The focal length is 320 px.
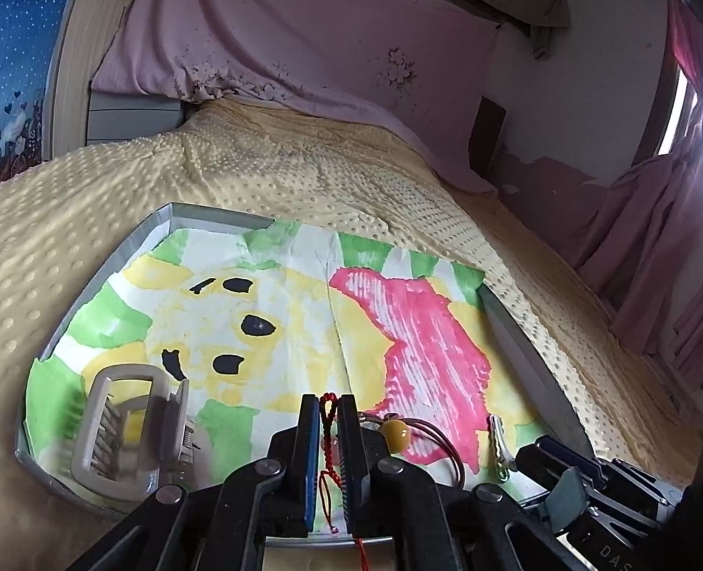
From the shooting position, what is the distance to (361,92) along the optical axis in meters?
1.29

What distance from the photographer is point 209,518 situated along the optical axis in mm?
56

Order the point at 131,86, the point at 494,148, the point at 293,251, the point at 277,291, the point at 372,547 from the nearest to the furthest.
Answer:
1. the point at 372,547
2. the point at 277,291
3. the point at 293,251
4. the point at 131,86
5. the point at 494,148

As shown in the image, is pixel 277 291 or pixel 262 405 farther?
pixel 277 291

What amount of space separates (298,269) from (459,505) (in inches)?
9.44

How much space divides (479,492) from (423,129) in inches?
63.62

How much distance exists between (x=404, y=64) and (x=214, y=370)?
5.294 feet

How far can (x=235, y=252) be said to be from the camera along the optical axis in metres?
0.26

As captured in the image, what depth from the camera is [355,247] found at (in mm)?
309

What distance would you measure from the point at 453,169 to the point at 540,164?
0.46 meters

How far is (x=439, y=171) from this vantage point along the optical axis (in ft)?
4.05

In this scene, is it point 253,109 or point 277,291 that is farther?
point 253,109

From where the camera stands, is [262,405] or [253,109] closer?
[262,405]

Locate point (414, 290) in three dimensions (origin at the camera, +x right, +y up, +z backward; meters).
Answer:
(0.064, -0.005, -0.319)

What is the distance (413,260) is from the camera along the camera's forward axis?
32.9cm

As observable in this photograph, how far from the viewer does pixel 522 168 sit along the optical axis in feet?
4.57

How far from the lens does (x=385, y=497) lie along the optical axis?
6.9cm

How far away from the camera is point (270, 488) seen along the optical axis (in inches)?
2.56

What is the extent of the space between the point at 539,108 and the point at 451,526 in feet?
6.00

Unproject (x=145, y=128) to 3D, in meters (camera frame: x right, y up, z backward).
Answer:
(-0.745, 0.620, -0.918)

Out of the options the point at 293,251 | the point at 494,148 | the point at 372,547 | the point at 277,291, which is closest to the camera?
the point at 372,547

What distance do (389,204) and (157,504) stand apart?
0.59 metres

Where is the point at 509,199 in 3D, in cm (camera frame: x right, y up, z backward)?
(80.9, 45.6, -146.3)
